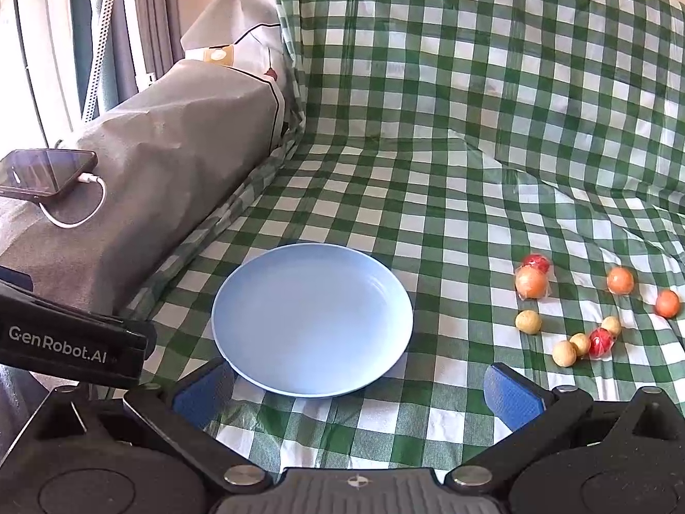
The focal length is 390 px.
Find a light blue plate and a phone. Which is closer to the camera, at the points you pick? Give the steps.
Light blue plate: at (310, 319), depth ~ 38.5 cm
Phone: at (52, 179), depth ~ 27.4 cm
Depths: 27.4 < 38.5
Answer: phone
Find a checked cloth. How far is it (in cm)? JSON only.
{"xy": [496, 102], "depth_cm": 60.1}
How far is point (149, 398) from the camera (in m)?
0.080
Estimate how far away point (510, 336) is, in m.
0.389
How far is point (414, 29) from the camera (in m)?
0.575
